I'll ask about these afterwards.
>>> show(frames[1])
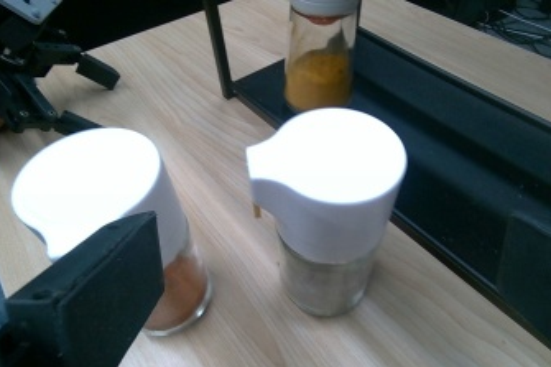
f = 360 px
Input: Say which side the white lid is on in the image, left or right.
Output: Left.
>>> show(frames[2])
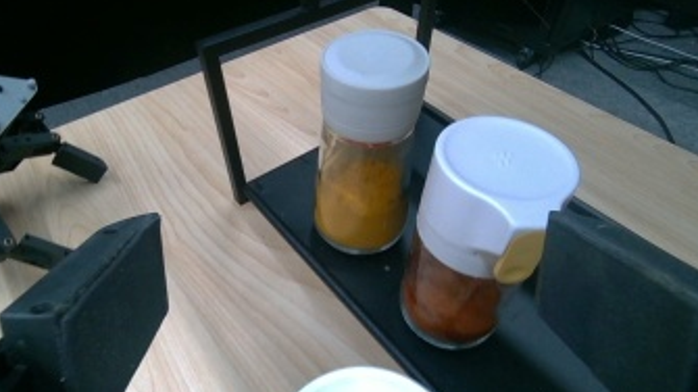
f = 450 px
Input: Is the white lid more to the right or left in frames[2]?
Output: Right.
